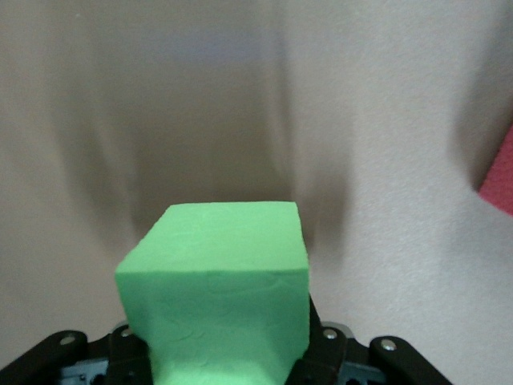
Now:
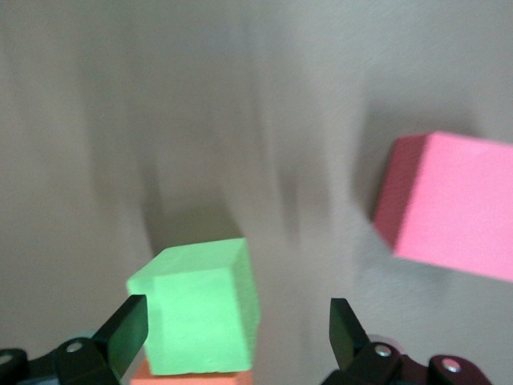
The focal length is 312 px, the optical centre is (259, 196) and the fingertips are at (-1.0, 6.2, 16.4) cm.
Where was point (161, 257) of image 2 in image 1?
[167, 221]
